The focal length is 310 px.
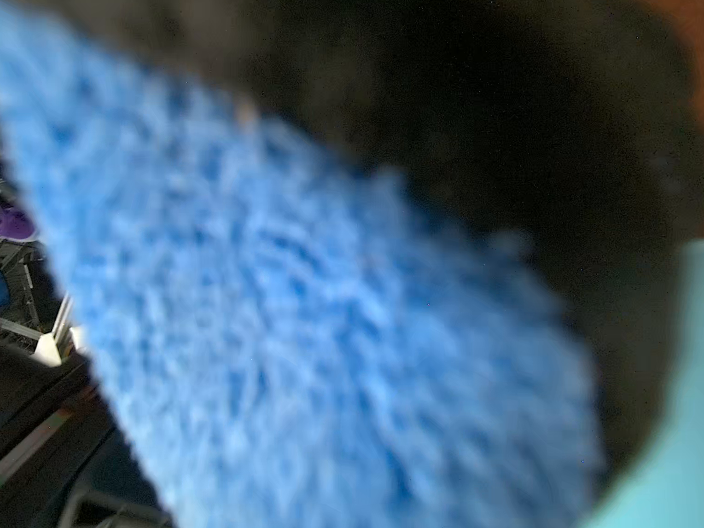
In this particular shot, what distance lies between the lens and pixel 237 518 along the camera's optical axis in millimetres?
61

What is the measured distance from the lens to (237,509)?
0.201 feet

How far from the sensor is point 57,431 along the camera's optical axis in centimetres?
10.7

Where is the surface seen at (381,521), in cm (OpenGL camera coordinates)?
(0.5, -4.3, -5.7)

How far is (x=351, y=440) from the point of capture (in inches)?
2.47

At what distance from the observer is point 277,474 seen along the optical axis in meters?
0.063

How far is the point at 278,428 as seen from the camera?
74 millimetres

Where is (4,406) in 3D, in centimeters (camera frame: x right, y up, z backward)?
(-13.1, -5.1, -10.2)

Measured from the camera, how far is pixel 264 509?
0.198ft

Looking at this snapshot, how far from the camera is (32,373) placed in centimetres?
12.0

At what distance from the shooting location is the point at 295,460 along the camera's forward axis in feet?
0.202
